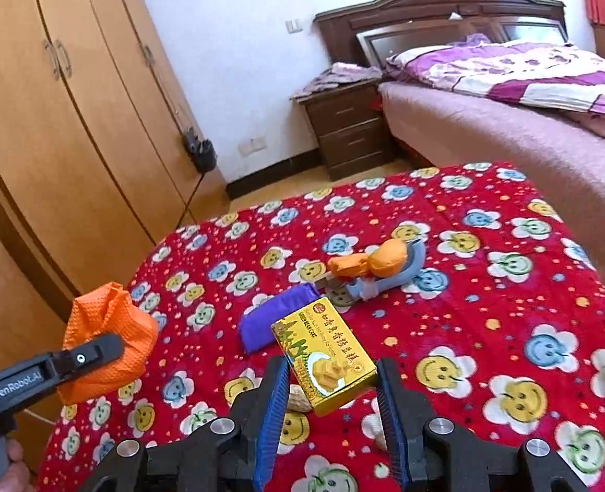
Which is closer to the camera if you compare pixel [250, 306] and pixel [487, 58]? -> pixel [250, 306]
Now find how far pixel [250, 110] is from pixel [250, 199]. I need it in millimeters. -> 575 mm
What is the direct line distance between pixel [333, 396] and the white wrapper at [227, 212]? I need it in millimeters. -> not in view
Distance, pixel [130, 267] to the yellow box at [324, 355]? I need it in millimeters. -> 850 mm
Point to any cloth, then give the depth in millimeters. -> [499, 369], 159 mm
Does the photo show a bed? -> yes
